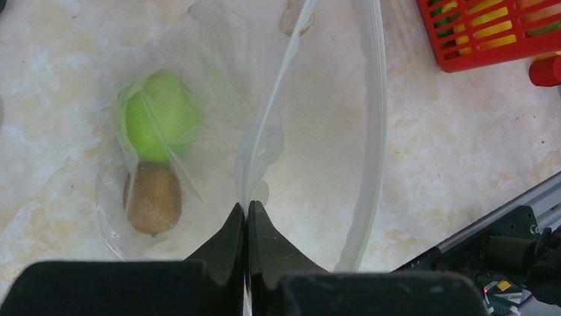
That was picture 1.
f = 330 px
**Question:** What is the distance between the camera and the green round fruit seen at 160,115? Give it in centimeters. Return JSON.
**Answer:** {"value_cm": 28.7}

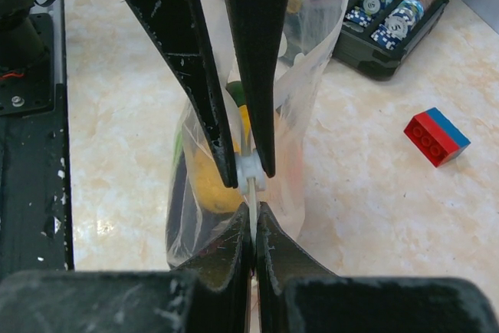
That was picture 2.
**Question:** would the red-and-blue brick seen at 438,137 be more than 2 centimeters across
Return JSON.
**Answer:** {"value": true}

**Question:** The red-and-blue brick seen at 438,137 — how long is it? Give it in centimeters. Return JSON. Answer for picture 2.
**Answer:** {"value_cm": 6.9}

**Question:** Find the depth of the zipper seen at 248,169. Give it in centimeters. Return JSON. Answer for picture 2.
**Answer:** {"value_cm": 11.3}

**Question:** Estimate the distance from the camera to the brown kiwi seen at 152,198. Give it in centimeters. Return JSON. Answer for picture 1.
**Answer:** {"value_cm": 30.3}

